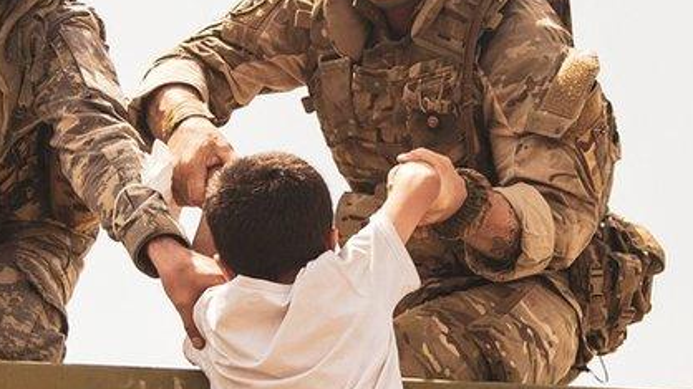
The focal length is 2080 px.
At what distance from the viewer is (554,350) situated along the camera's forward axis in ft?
15.5

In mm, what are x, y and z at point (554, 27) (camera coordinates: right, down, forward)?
(472, -380, 4766)

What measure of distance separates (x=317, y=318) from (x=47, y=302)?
163 centimetres

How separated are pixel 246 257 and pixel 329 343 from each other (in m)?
0.23

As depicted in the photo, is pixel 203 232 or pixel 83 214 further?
pixel 83 214

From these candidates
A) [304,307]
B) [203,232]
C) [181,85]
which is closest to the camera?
[304,307]

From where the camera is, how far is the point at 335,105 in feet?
16.3

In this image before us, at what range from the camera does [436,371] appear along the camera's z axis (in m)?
4.43

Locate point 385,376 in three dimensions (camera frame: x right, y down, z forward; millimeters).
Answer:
(61, 286, 3262)

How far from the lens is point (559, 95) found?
4.52 metres

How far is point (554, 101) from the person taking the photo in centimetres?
453

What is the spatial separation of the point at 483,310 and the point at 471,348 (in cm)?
14

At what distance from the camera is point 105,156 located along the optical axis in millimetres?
4310

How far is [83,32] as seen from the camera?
4.71 m

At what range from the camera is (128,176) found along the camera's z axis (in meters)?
4.20

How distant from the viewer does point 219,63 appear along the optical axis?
4986 mm

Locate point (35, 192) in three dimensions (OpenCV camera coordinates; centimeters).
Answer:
(-73, 0, 487)

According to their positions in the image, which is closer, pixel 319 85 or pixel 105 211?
pixel 105 211

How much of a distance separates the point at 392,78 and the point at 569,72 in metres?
0.48

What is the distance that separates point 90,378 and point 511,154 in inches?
60.0

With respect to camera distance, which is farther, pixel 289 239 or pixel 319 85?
pixel 319 85

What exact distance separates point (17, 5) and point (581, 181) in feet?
4.32

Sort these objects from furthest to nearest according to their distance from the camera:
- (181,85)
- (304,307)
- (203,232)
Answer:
(181,85) > (203,232) > (304,307)
